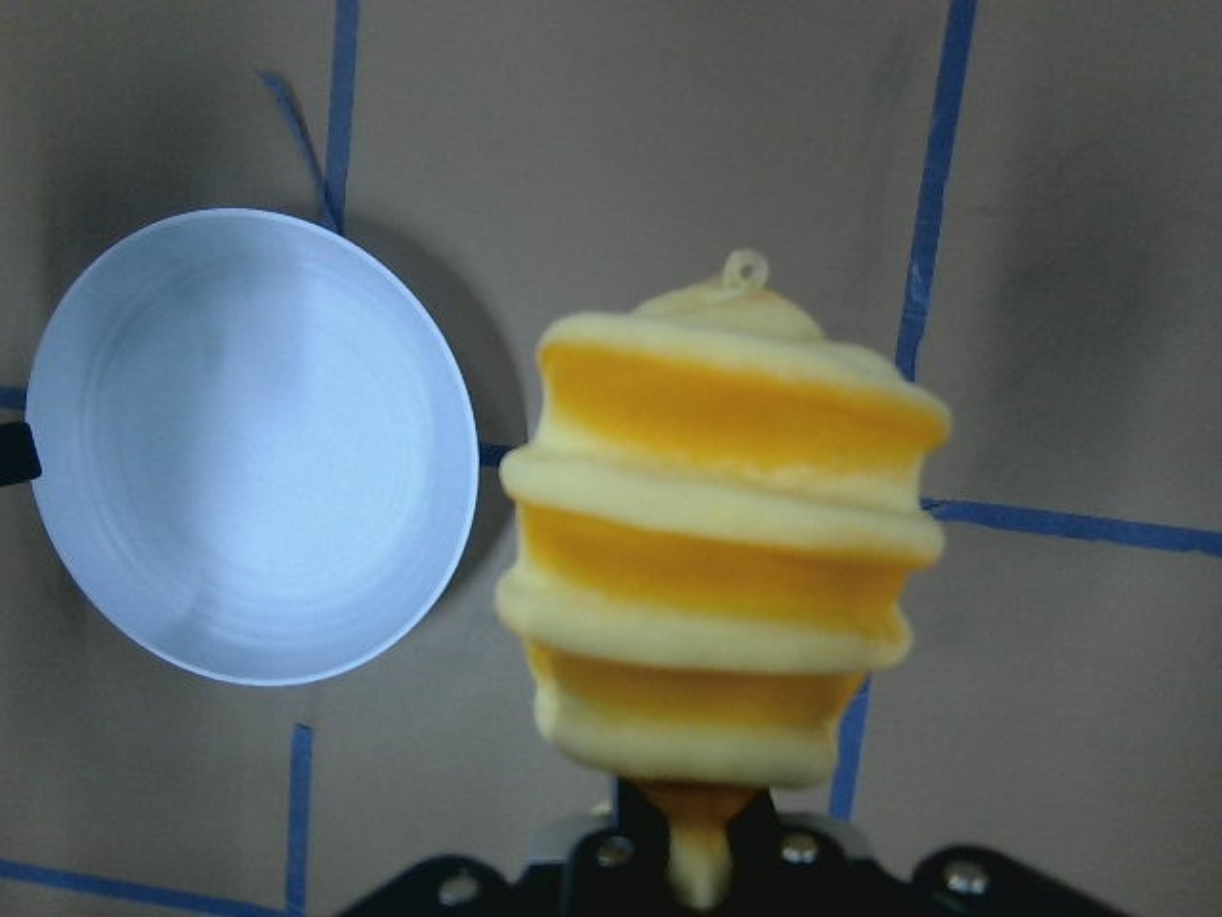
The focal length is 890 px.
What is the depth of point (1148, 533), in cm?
35.9
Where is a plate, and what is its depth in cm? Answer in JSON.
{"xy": [249, 405], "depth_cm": 39.1}
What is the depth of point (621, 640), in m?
0.12
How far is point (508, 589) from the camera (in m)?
0.13
